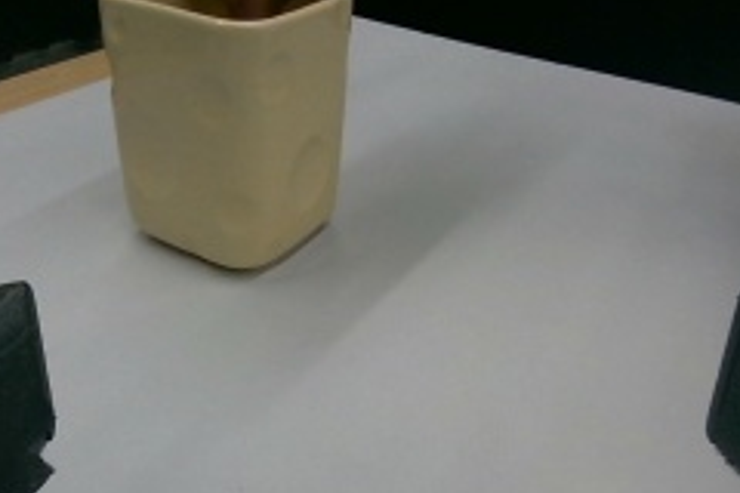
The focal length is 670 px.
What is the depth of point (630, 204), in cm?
38.6
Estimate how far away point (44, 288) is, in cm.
29.0
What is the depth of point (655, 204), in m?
0.388
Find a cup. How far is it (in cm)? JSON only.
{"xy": [229, 121], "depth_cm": 25.5}
